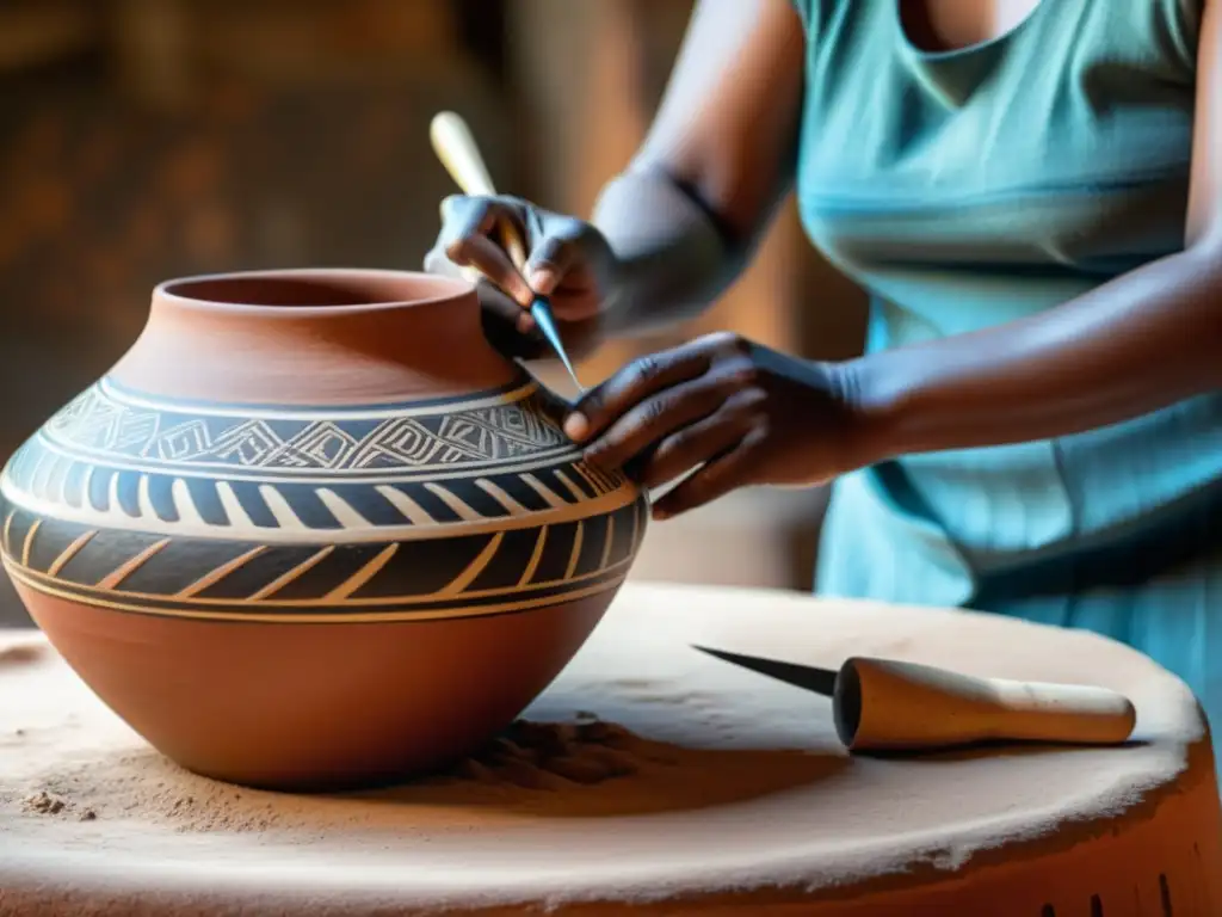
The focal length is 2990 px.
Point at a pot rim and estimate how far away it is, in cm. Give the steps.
Location: (307, 275)
Edge pixels: (153, 295), (473, 288)
Size in pixels = √((473 - 153)² + (295 - 288)²) = 320 px
True size ≈ 17.2 cm
Depth = focal length · true size / size in pixels = 2990 · 17.2 / 320 = 160.7 cm
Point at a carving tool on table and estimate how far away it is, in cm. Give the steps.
Location: (948, 705)
Edge pixels: (698, 646), (1134, 722)
Size in pixels = √((1134 - 698)² + (722 - 646)²) = 443 px
True size ≈ 23.5 cm
Depth = focal length · true size / size in pixels = 2990 · 23.5 / 443 = 158.6 cm
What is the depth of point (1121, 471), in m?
1.832
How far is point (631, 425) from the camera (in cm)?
157.5
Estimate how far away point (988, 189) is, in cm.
179.3
